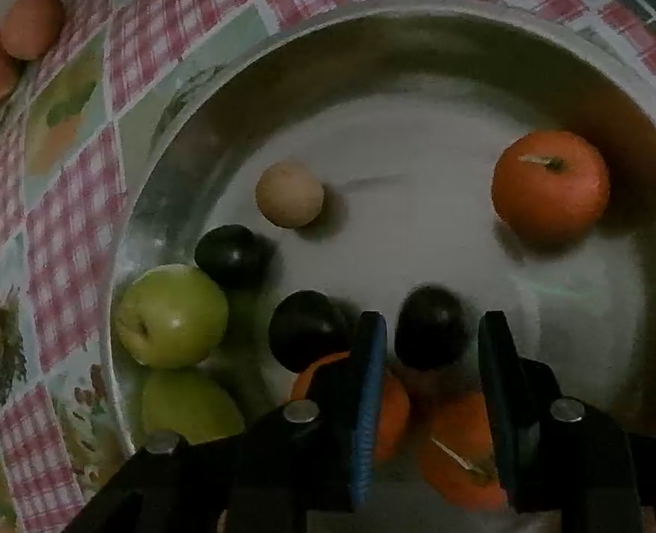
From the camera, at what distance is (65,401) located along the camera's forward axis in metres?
0.244

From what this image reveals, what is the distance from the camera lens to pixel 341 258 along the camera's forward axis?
17.3cm

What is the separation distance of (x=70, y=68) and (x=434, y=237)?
0.338 metres

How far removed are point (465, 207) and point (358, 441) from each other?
10.0 centimetres

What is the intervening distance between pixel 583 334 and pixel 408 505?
8.5cm

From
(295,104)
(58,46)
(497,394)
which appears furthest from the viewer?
(58,46)

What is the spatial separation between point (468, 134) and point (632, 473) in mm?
129

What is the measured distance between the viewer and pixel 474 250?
15.1 centimetres

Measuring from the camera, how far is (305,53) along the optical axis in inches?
6.55

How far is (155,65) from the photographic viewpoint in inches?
9.95

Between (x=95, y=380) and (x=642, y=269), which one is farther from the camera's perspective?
(x=95, y=380)

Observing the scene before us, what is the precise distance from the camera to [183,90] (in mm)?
235

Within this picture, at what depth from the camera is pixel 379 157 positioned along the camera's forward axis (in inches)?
6.75

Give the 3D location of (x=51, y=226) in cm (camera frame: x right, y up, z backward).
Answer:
(-19.5, 2.0, -27.6)

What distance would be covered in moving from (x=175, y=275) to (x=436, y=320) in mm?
95

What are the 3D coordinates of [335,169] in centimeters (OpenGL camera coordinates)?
(0.3, 3.8, -17.9)

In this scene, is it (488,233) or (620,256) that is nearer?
(620,256)

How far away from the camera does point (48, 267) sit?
0.888ft

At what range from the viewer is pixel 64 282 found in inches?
10.15

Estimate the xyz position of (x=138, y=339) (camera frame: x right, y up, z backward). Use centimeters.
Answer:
(-6.9, -2.7, -15.4)

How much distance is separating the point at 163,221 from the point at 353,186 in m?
0.087

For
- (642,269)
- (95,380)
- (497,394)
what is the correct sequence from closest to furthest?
(497,394) → (642,269) → (95,380)

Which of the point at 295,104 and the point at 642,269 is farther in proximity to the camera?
the point at 295,104
